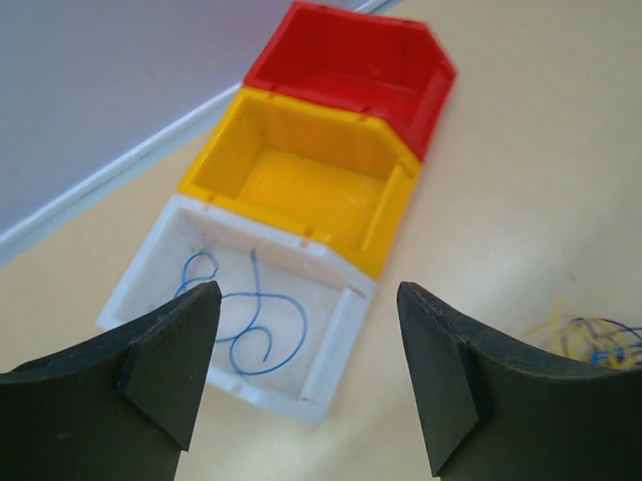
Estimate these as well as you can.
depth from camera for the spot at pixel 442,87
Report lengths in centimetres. 38.9 cm
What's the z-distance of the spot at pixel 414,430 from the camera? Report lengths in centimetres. 31.0 cm
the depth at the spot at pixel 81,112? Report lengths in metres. 0.386 m
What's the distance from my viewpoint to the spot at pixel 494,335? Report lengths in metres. 0.092 m
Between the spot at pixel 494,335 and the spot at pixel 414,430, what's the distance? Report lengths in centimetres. 25.4 cm
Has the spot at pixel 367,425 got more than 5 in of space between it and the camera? Yes
